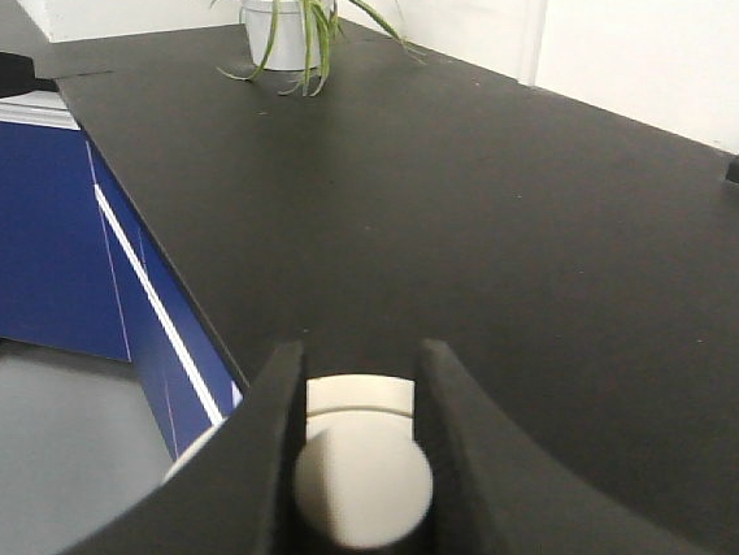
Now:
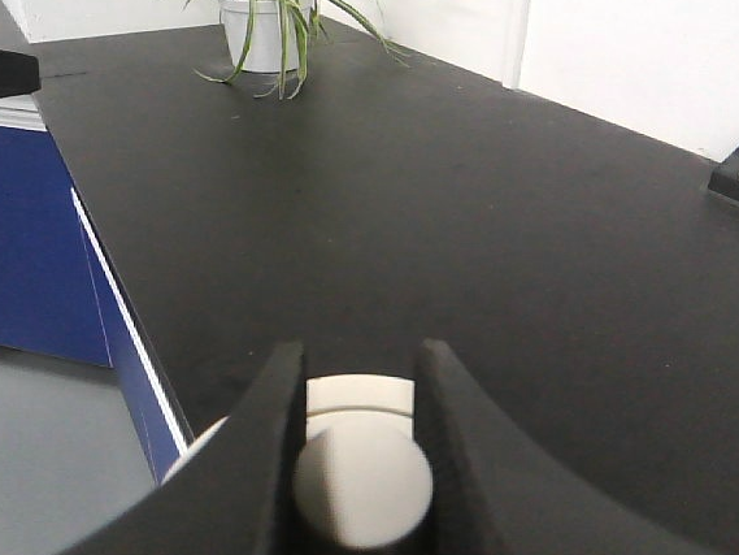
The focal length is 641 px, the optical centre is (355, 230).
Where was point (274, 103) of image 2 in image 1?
[298, 100]
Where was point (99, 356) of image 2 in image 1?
[119, 351]
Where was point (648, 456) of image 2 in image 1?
[686, 420]
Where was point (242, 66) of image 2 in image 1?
[264, 65]
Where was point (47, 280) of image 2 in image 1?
[70, 274]
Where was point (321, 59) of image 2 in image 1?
[340, 57]
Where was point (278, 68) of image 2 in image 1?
[301, 65]
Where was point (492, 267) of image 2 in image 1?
[524, 251]
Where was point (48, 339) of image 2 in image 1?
[69, 334]
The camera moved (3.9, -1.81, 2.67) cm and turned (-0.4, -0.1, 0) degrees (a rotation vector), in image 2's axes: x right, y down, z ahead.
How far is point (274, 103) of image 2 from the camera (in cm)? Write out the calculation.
In image 1: (298, 100)
Lens distortion: small
With the camera's turn undone = (298, 100) rotated by (0.4, 0.1, 0) degrees = (299, 95)
Disparity in x = 299 - 274 = 25 px
Pixels from centre = 299 - 355 = -56 px
Depth = (focal length * move right - pixels from centre * move ahead) / disparity = (641 * 3.9 - (-56) * 2.67) / 25 = (2499.9 - (-149.52)) / 25 = 2649.42 / 25 = 106.0 cm
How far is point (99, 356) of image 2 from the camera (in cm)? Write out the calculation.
In image 1: (119, 351)
Lens distortion: small
With the camera's turn undone = (119, 351) rotated by (0.4, 0.1, 0) degrees = (121, 346)
Disparity in x = 121 - 99 = 22 px
Pixels from centre = 121 - 355 = -234 px
Depth = (focal length * move right - pixels from centre * move ahead) / disparity = (641 * 3.9 - (-234) * 2.67) / 22 = (2499.9 - (-624.78)) / 22 = 3124.68 / 22 = 142.0 cm
